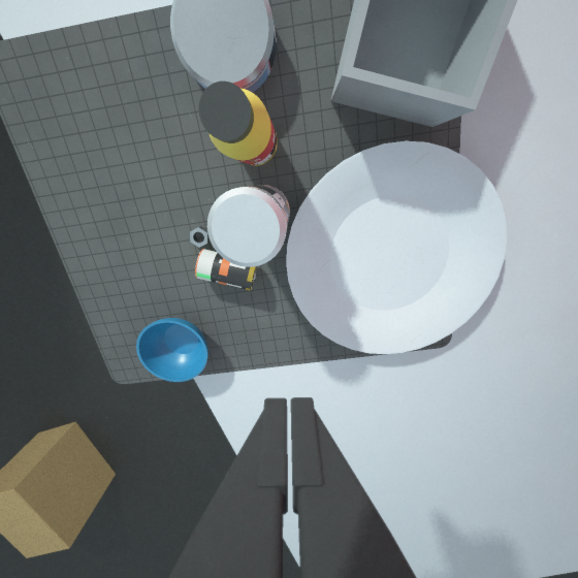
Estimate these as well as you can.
Is the battery still farther away than 20 inches along the line the tool tip is pointing? -> no
Teleop check — nudging the hand 10 inches forward, would it still be short of the can @ (225,40)? -> no
Determine if the end effector, advanced 4 inches along its pointing direction, would still be short of the bowl @ (172,349). -> yes
From fingertips to the nut, what's the distance? -> approx. 10.7 inches
Looking at the gripper, is the bottle off to its left or its right? -> left
